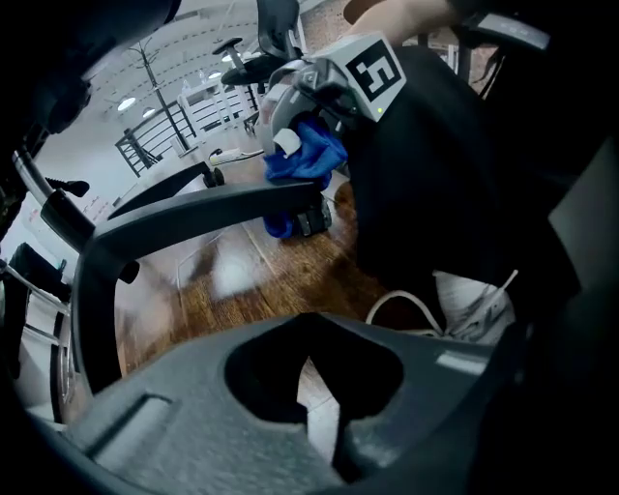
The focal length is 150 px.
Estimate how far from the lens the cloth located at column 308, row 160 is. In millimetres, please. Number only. 143
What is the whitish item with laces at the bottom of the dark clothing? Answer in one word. Shoe
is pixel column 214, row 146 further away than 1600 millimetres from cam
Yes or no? No.
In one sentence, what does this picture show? A fisheye view from a gripper shows another hand-held gripper with a black-and-white marker on it near some blue cloth, with a person in dark clothing and a wooden floor behind.
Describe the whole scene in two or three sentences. The camera looks past a dark gripper toward a room with a shiny brown wooden floor and white walls. A person in dark clothes and a light-coloured shoe is beside a device with a black-and-white square marker, and bright blue cloth is next to it. An office chair and a dark railing are in the background.
